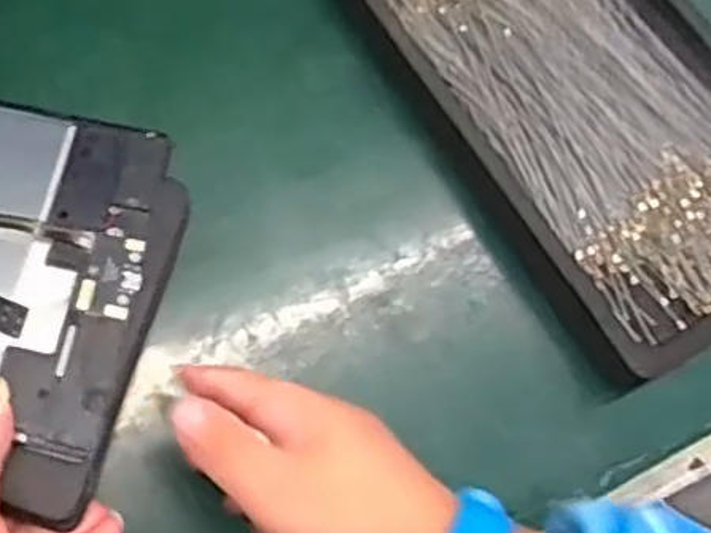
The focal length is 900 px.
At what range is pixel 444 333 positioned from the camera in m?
0.460

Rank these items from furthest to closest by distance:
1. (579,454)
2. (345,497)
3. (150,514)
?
(579,454), (150,514), (345,497)

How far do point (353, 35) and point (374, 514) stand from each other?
0.814 feet

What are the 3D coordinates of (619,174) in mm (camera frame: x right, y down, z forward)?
(120, -46, 483)

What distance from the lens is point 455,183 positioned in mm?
478

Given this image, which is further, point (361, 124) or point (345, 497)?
point (361, 124)

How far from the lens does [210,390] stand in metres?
0.358

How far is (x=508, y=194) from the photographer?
1.543 ft

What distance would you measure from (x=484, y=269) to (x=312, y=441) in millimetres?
154

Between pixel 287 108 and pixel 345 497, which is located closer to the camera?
pixel 345 497

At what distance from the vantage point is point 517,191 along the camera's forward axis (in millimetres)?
470

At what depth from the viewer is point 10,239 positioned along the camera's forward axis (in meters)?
0.361

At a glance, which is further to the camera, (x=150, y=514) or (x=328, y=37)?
(x=328, y=37)

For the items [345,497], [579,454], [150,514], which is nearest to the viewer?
[345,497]

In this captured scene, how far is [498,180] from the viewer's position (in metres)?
0.471

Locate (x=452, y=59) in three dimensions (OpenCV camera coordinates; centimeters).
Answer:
(4.6, -10.6, 48.5)

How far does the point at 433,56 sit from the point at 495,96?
3.6 centimetres

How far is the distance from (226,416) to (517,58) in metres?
0.247

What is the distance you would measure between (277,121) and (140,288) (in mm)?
132

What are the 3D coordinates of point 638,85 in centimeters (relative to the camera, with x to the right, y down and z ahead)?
(13.5, -9.3, 50.4)

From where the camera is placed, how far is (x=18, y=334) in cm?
34.5

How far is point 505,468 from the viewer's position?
0.442m

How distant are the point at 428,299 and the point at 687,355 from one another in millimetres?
114
